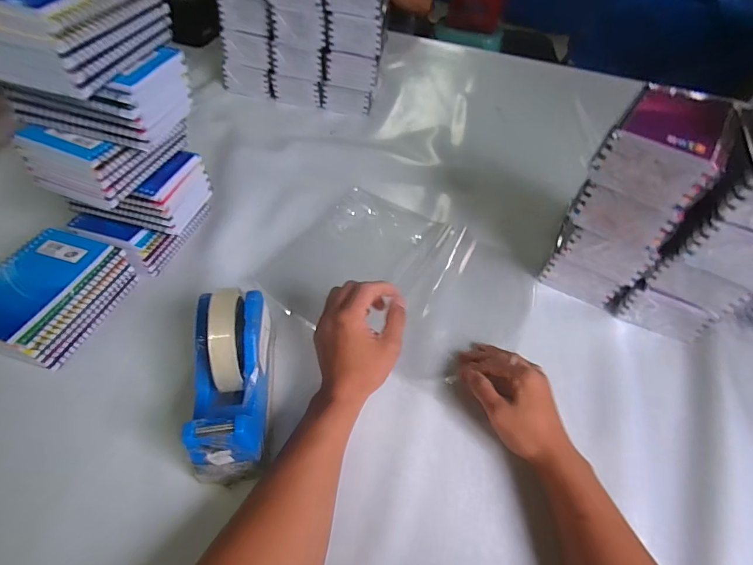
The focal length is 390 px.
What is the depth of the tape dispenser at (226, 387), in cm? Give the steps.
Endpoints: (240, 290), (218, 482)
Real size ≈ 17.3 cm
Apparent size = √((240 − 218)² + (482 − 290)²) = 193 px
Distance from the camera = focal length × real size / apparent size = 390 × 17.3 / 193 = 35.0 cm
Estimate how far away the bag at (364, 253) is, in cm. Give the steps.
Endpoints: (256, 271), (448, 366)
Real size ≈ 28.5 cm
Apparent size = √((448 − 256)² + (366 − 271)²) = 214 px
Distance from the camera = focal length × real size / apparent size = 390 × 28.5 / 214 = 51.9 cm
